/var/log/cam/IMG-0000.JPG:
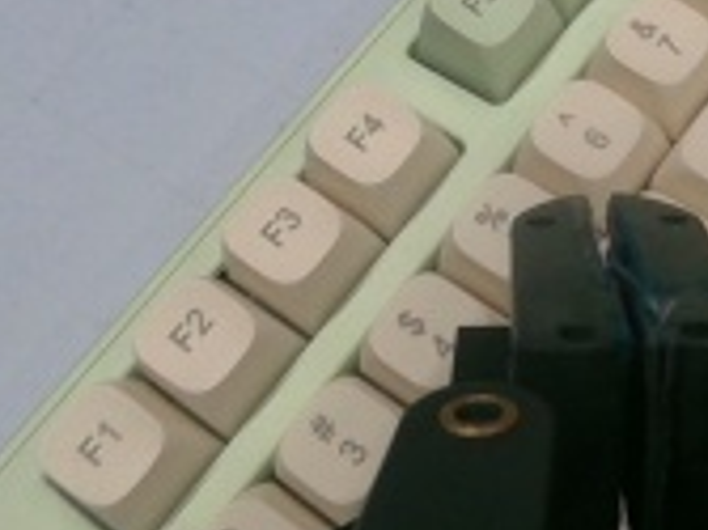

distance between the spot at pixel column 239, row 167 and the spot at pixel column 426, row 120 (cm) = 6.6
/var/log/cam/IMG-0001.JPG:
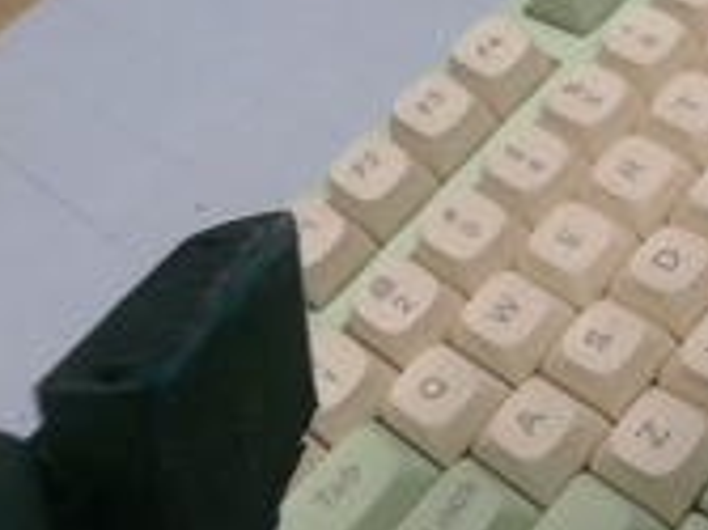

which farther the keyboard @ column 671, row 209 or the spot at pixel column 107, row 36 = spot at pixel column 107, row 36
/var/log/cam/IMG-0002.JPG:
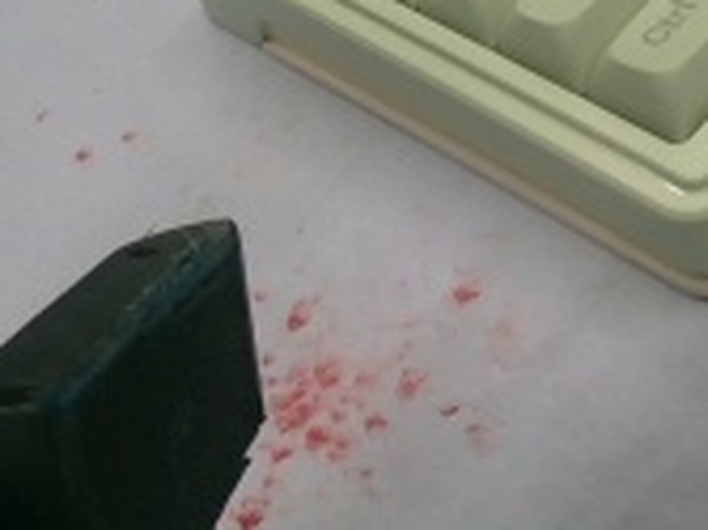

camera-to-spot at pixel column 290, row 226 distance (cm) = 18.3
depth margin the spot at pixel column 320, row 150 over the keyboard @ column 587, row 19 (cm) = 5.8
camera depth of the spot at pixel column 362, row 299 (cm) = 16.4
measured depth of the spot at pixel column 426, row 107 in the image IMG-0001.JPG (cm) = 19.6
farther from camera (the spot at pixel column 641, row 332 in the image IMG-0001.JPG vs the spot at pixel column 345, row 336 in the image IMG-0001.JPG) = spot at pixel column 345, row 336 in the image IMG-0001.JPG
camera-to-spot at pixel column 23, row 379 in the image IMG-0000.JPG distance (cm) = 19.1
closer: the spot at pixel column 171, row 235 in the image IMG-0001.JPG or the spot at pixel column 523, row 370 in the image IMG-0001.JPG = spot at pixel column 523, row 370 in the image IMG-0001.JPG
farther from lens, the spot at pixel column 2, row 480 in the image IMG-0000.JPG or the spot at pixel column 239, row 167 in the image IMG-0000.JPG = spot at pixel column 239, row 167 in the image IMG-0000.JPG
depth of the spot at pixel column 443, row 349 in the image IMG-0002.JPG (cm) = 15.0
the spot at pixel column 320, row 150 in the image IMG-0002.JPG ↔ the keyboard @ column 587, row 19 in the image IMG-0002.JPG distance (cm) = 7.2
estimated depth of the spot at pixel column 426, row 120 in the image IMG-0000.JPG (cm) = 14.1
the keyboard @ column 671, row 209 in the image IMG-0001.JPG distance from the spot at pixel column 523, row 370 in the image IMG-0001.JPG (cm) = 4.2
